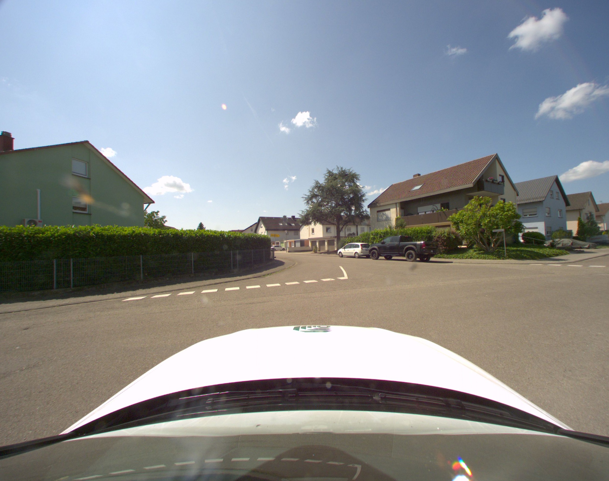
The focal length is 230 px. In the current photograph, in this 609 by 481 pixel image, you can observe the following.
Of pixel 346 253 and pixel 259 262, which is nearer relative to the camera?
pixel 259 262

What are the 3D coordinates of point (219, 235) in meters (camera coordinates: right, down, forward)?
(-5.06, -0.19, 12.90)

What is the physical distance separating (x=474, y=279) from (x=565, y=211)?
5739 cm

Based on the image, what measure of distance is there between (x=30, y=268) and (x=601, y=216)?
3683 inches

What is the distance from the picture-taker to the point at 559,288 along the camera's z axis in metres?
6.02

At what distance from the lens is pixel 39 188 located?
14.7 meters

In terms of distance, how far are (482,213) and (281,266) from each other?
1568cm

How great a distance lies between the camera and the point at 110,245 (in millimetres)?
9422

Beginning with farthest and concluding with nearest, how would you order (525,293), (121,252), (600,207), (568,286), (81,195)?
1. (600,207)
2. (81,195)
3. (121,252)
4. (568,286)
5. (525,293)

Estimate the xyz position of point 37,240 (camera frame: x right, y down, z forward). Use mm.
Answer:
(-9776, 34, 8197)

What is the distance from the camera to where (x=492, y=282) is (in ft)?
24.2

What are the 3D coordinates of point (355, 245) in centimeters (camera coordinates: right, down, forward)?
(486, 61, 2379)

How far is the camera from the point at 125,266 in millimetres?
9821

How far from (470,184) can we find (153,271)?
2658 cm

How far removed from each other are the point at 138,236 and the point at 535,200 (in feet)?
150

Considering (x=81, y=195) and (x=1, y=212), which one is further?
(x=81, y=195)

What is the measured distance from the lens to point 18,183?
13697 millimetres

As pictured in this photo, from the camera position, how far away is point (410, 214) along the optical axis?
2952 cm

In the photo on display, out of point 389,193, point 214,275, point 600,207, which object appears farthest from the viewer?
point 600,207

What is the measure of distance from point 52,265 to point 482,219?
24319 mm

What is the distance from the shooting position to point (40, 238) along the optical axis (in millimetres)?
8289

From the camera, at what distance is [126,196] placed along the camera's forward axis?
20.5m

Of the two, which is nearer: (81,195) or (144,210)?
(81,195)
